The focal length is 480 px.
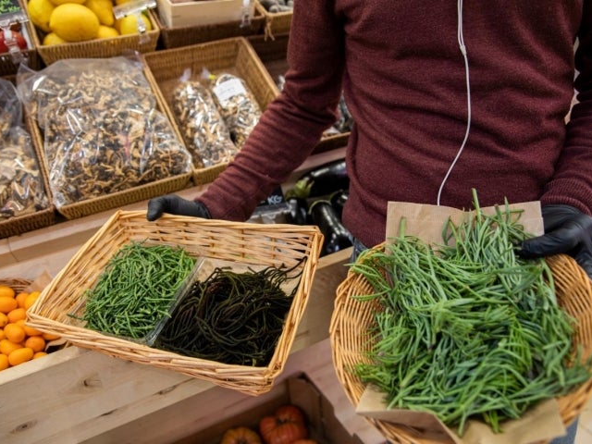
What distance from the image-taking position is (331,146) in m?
1.81

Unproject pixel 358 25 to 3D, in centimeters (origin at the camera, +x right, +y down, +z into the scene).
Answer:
(12, -37, 89)

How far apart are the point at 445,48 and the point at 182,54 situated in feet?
4.47

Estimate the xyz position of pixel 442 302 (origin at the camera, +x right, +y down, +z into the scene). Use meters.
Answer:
(0.22, 0.12, 0.73)

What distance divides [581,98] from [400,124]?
368 millimetres

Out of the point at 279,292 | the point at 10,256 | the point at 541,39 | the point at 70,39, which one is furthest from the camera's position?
the point at 70,39

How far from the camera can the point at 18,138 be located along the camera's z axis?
156 centimetres

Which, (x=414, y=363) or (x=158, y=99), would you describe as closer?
(x=414, y=363)

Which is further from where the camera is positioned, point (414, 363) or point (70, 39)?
point (70, 39)

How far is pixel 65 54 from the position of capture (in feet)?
5.64

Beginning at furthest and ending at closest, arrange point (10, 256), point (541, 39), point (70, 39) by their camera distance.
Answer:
1. point (70, 39)
2. point (10, 256)
3. point (541, 39)

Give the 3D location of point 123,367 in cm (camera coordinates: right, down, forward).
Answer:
(-39, 33, 107)

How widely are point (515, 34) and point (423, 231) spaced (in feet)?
1.22

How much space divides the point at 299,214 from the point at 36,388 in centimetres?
106

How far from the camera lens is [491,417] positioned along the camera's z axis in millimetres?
656

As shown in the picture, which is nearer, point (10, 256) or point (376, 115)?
point (376, 115)

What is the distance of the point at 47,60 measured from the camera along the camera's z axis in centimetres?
171

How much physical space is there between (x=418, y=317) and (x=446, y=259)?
0.15 m

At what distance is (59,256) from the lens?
4.91 ft

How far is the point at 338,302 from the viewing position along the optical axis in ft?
2.64

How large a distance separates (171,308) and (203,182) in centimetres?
67

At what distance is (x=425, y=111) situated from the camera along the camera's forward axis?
0.92 meters

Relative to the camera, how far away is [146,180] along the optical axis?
1550 mm
